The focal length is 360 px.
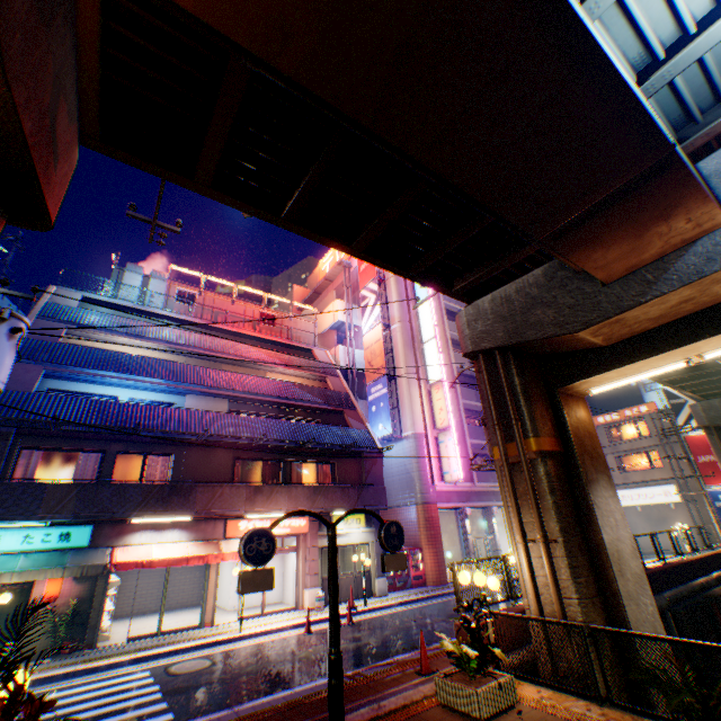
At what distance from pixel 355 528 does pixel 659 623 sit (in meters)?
13.5

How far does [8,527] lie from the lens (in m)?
12.3

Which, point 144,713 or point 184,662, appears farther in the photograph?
point 184,662

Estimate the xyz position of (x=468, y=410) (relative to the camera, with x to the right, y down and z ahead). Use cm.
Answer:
(916, 427, 3069)

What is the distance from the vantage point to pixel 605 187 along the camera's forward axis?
5.61m

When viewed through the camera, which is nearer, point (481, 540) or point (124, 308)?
point (124, 308)

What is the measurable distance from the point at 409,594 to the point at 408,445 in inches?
346

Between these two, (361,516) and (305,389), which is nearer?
(361,516)

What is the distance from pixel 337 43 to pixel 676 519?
142 ft

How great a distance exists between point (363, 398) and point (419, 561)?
511 inches

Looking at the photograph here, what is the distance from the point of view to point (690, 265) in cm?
671

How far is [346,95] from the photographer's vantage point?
13.8ft

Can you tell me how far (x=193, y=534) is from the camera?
1534 cm

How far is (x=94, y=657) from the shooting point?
38.5 ft

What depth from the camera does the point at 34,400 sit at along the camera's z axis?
45.3 ft

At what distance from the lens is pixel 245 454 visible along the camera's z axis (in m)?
18.1

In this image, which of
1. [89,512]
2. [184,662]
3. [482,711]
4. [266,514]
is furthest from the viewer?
[266,514]

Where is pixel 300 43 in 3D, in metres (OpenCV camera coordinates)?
(-0.62, -3.28, 3.73)

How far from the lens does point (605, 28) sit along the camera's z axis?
16.7 ft

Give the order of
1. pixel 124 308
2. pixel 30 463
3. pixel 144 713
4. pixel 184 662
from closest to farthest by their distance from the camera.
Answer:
pixel 144 713 → pixel 184 662 → pixel 30 463 → pixel 124 308

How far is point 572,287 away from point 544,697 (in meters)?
8.34

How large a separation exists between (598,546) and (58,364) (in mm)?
20604

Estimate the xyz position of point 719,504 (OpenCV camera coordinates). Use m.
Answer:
(30.08, 12.04, 30.22)
